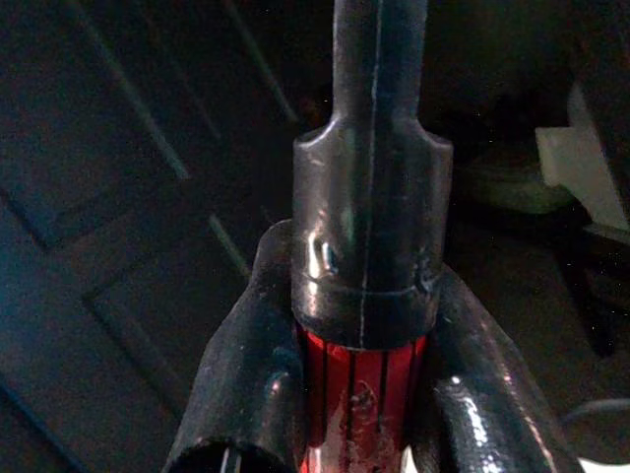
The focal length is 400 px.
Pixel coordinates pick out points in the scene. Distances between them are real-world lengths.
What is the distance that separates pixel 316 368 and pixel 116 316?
66.3cm

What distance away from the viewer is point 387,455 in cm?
7.0

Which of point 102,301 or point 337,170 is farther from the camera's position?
point 102,301

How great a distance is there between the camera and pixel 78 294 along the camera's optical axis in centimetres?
60.6

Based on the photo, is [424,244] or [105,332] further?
[105,332]

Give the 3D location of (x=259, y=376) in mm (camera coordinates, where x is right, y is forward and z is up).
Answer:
(-8, 56, -20)

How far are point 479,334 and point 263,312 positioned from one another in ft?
0.112

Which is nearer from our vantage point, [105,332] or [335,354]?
[335,354]

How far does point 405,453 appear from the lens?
0.234ft

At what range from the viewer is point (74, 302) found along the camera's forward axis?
1.971 ft

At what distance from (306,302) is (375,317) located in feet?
0.035

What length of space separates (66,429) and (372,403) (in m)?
0.676

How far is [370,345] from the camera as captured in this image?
0.059m

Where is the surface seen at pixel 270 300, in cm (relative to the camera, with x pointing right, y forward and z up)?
(-0.8, 6.7, -1.1)

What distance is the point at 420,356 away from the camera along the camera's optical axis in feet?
0.210

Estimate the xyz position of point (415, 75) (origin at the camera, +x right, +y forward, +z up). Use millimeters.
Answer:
(15, 59, 23)

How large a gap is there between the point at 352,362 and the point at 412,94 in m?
0.041

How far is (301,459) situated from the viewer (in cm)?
6.1

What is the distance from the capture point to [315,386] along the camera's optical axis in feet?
0.214

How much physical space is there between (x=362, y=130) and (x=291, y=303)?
29 millimetres

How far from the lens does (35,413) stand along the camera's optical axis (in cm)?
55.3
